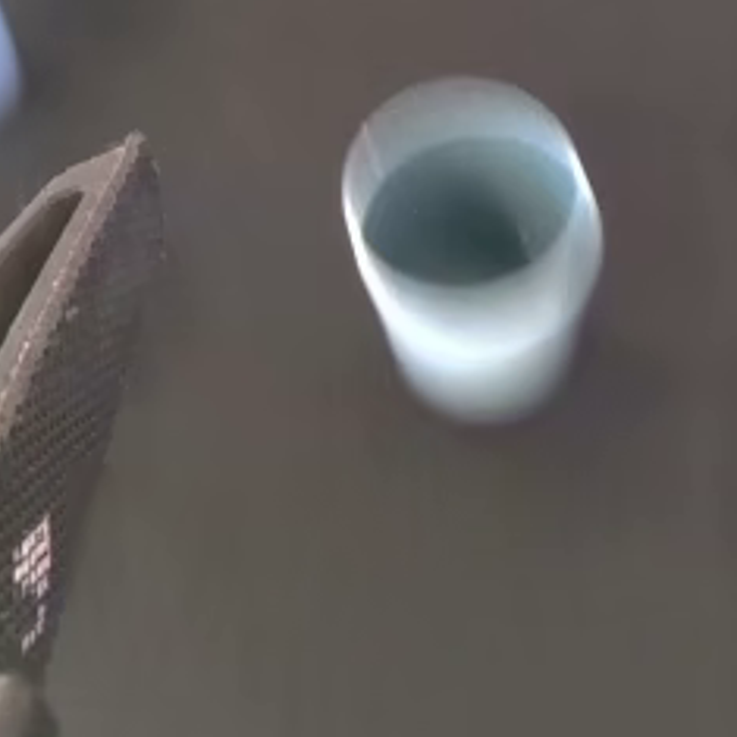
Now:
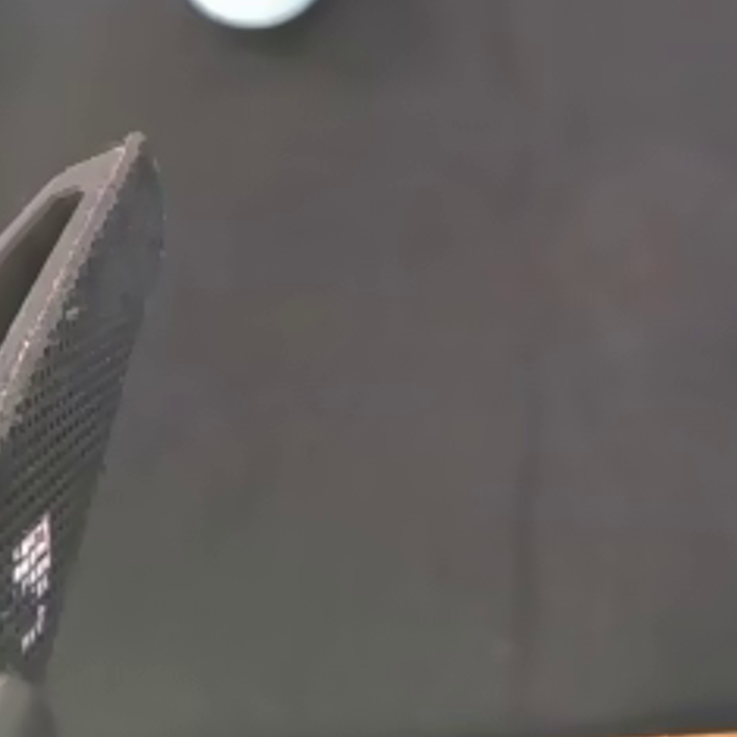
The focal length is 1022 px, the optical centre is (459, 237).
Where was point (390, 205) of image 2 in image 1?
[545, 698]
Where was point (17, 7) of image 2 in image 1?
[190, 267]
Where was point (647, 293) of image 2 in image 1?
out of view
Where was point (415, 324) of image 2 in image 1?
out of view
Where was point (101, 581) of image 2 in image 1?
out of view
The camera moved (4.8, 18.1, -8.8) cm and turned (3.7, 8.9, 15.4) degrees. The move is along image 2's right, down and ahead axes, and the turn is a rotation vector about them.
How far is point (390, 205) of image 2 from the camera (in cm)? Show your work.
In image 1: (545, 698)
Lens distortion: small
With the camera's turn undone = (545, 698) rotated by (-3.7, -8.9, -15.4) degrees = (519, 755)
Shift in y = 755 - 205 = 550 px
Pixels from centre = 755 - 237 = 518 px
Depth = (focal length · move down - pixels from centre · move ahead) / shift = (1022 · 18.1 - 518 · (-8.8)) / 550 = (18498.2 - (-4558.4)) / 550 = 23056.6 / 550 = 41.9 cm
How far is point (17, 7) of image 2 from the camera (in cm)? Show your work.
In image 1: (190, 267)
Lens distortion: small
With the camera's turn undone = (190, 267) rotated by (-3.7, -8.9, -15.4) degrees = (39, 433)
Shift in y = 433 - 7 = 426 px
Pixels from centre = 433 - 237 = 196 px
Depth = (focal length · move down - pixels from centre · move ahead) / shift = (1022 · 18.1 - 196 · (-8.8)) / 426 = (18498.2 - (-1724.8)) / 426 = 20223 / 426 = 47.5 cm
